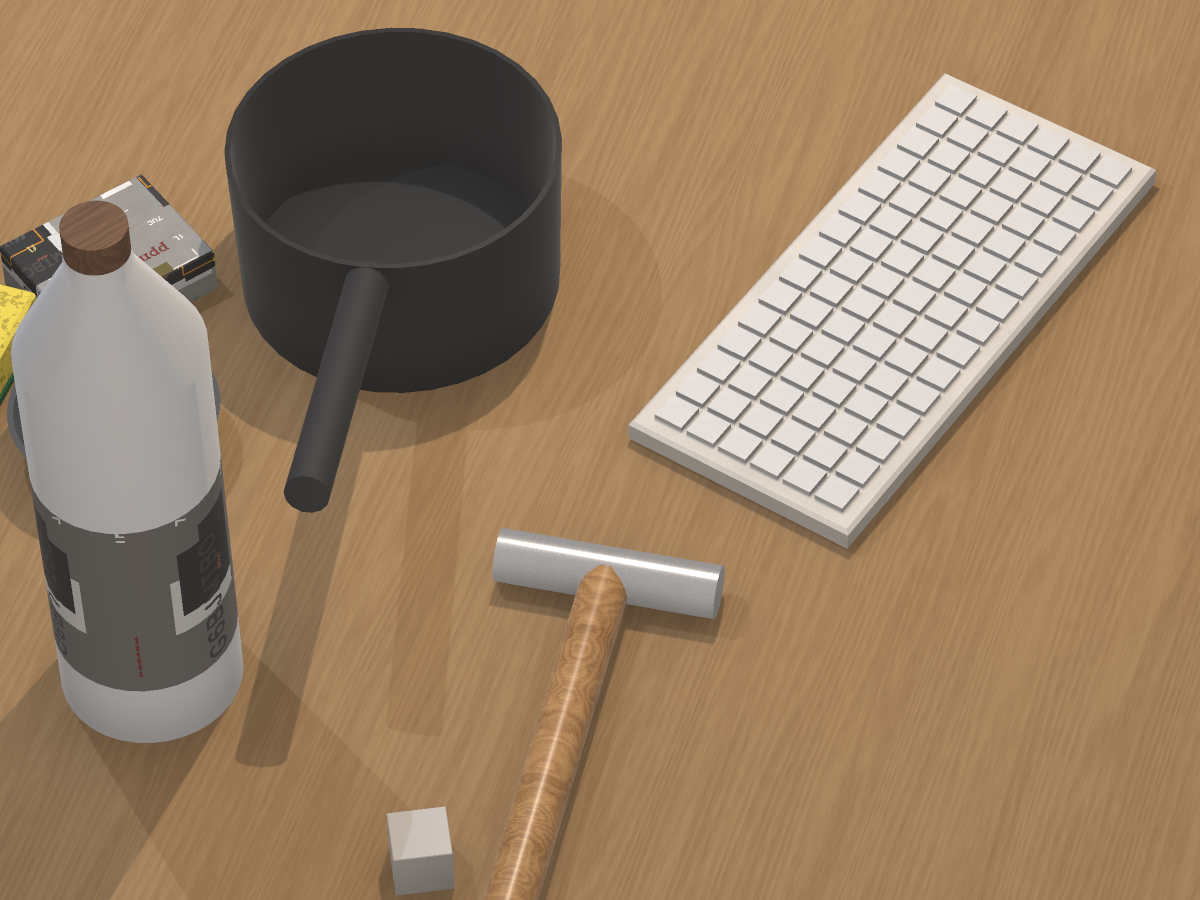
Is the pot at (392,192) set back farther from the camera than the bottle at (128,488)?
yes
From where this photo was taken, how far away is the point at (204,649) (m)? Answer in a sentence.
It's 2.26 m away.
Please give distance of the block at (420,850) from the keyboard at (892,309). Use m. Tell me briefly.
Just about 0.42 m.
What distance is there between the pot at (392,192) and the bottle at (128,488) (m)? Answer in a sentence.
My estimate is 0.41 m.
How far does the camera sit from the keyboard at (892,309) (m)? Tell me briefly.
Estimated at 2.45 m.
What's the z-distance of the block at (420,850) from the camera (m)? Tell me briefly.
Depth: 2.21 m.
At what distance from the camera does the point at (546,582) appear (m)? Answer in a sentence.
I'd say 2.33 m.
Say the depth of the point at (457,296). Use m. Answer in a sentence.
It's about 2.39 m away.
